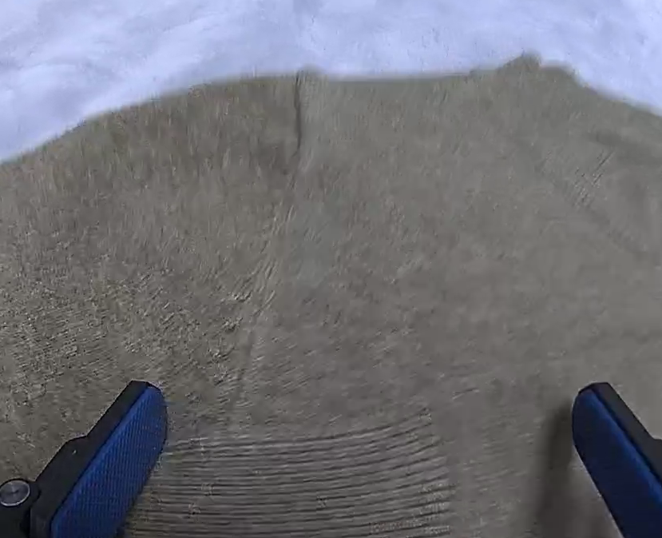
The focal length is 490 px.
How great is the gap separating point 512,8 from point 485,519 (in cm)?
22.7

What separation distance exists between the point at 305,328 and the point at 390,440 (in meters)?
0.035

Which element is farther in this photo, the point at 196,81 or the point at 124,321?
the point at 196,81

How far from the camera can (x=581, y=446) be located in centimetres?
10.1

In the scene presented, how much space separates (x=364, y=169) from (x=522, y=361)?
0.075 metres

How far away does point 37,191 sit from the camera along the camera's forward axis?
133 millimetres

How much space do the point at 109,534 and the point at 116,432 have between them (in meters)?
0.021

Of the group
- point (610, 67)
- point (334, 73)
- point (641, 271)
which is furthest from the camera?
point (610, 67)

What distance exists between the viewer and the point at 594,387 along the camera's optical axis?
0.334 ft

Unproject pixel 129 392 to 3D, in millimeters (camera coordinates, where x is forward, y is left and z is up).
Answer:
(99, 44, -27)

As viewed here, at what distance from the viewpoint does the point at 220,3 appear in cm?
19.3

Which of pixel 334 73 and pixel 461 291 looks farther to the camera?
pixel 334 73

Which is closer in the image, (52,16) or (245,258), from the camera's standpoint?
(245,258)

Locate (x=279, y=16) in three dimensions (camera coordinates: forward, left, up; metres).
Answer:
(0.189, 0.023, 0.107)

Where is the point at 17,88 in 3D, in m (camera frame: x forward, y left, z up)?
(0.153, 0.122, 0.068)

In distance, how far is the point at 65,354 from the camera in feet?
0.364

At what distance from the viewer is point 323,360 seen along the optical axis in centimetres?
12.1

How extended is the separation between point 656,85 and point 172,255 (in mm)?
245

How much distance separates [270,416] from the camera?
4.43 inches

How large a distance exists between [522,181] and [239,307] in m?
0.103

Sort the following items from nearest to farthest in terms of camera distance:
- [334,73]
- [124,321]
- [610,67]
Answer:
1. [124,321]
2. [334,73]
3. [610,67]

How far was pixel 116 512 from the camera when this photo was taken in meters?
0.081

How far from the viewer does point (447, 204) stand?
150 mm
